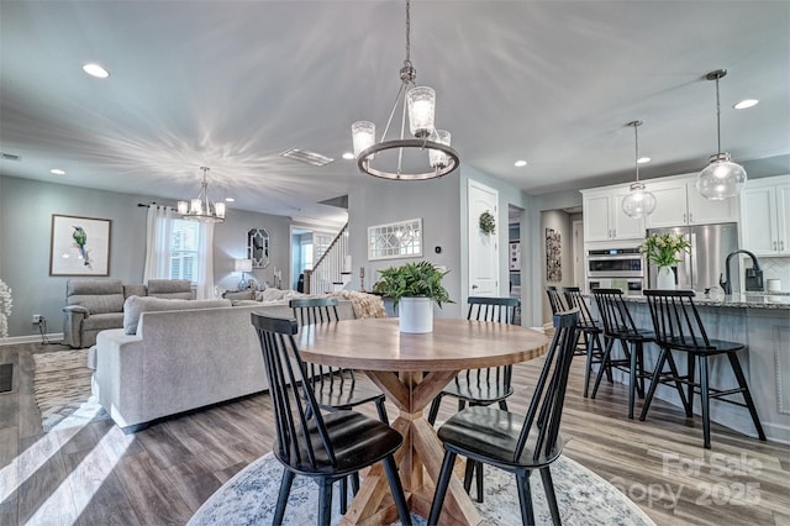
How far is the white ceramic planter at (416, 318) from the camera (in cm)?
171.4
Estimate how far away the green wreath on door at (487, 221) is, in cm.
530.9
